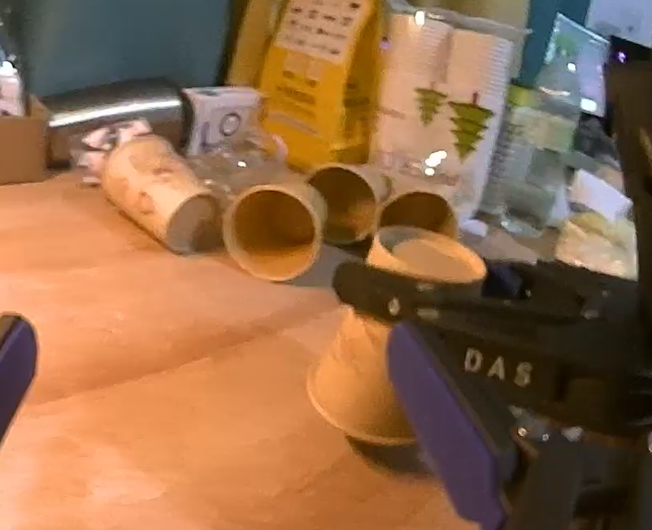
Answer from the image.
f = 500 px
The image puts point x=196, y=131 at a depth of 0.560 meters.
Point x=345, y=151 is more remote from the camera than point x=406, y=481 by 0.355 meters.
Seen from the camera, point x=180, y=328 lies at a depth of 0.296 meters.
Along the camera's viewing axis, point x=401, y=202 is 0.443 meters out.
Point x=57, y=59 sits 0.433 meters from the camera.
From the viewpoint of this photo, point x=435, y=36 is 0.504 meters away.
